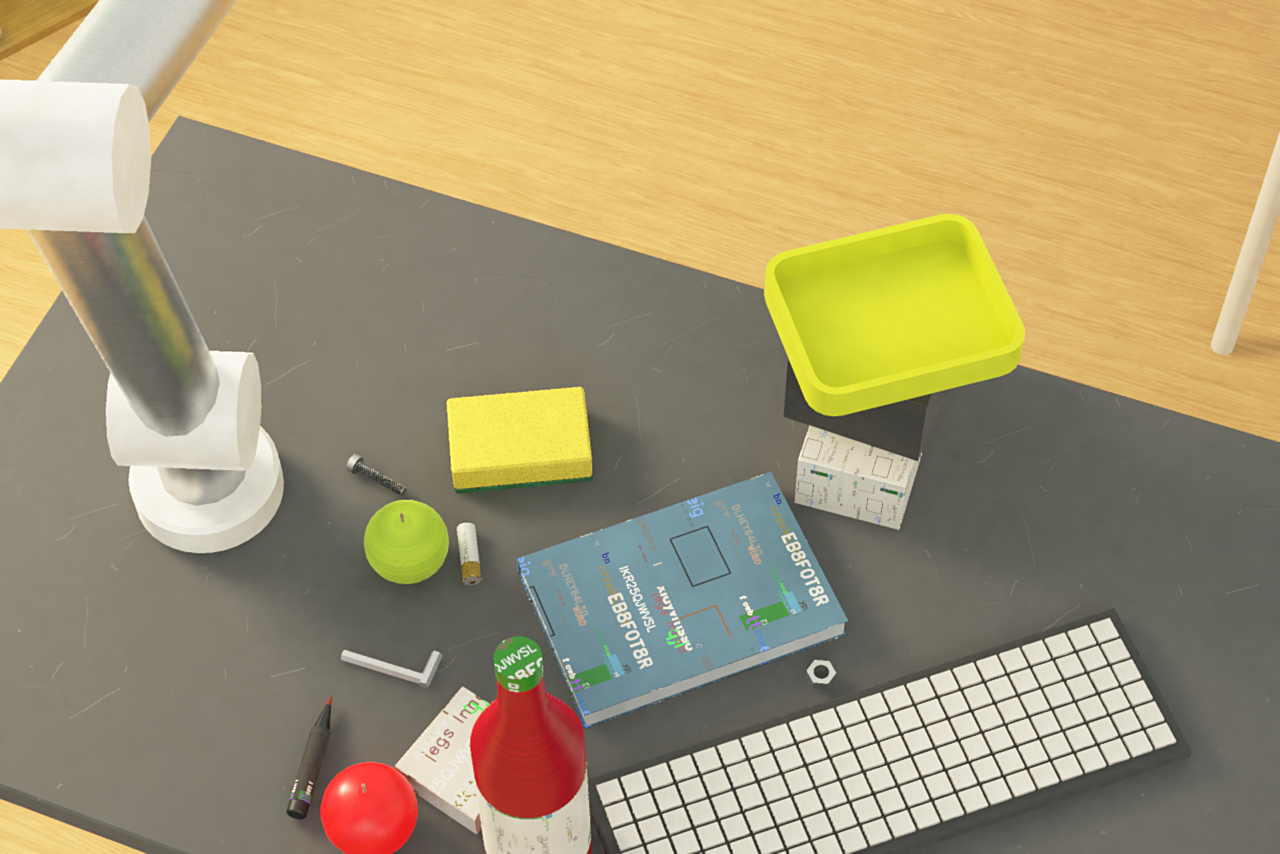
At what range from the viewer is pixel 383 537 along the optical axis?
69.56 inches

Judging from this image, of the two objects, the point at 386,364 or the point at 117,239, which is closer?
the point at 117,239

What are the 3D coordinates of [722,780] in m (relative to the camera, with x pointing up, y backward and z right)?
(-0.259, -1.691, 0.060)

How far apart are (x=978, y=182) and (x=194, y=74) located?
106.8 centimetres

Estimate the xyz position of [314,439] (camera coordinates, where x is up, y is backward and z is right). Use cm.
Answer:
(-1.0, -188.7, -26.6)

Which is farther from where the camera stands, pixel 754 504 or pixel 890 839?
pixel 754 504

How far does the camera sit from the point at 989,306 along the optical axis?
1.780 m

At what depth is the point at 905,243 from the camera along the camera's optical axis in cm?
180.7

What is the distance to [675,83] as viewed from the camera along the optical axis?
312.2cm

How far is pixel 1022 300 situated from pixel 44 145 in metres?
1.766

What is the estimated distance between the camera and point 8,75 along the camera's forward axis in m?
3.142

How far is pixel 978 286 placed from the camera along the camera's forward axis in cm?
179.1

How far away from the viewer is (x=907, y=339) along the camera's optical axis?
5.784 ft

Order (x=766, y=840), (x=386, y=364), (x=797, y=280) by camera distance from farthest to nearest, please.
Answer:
(x=386, y=364) → (x=797, y=280) → (x=766, y=840)

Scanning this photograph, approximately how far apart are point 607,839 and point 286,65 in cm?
173.9

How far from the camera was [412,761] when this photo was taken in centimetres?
169.2

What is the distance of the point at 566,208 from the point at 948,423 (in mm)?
1197
